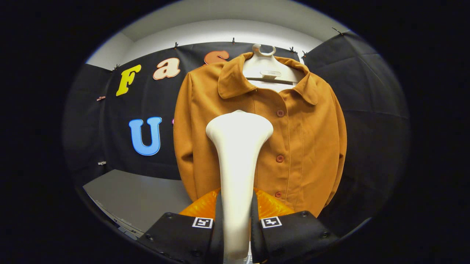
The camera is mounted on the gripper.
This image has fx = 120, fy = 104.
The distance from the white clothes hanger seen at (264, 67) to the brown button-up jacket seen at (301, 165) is 26.4 cm.
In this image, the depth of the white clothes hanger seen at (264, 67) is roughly 23.2 cm.
